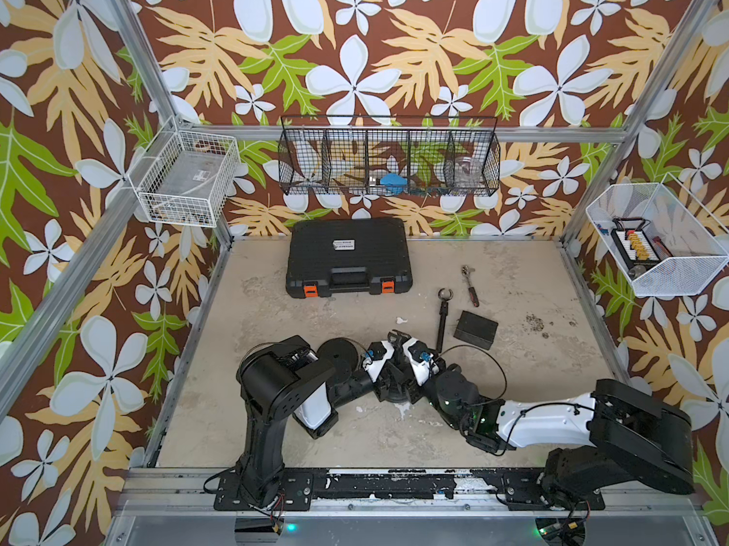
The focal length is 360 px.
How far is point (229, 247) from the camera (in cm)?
123.9
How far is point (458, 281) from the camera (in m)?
1.121
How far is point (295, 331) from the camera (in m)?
1.015
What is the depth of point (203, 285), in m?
1.136
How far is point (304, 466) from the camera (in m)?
0.794
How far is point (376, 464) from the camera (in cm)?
79.5
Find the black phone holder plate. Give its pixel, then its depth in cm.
(477, 331), 96.0 cm
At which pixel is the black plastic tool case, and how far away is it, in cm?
(326, 256), 108.7 cm
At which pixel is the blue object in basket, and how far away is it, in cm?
(395, 183), 96.5 cm
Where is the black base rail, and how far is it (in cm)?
(258, 493), 64.1 cm
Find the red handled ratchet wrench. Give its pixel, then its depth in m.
(465, 269), 1.120 m
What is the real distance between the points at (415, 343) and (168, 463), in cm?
61.9
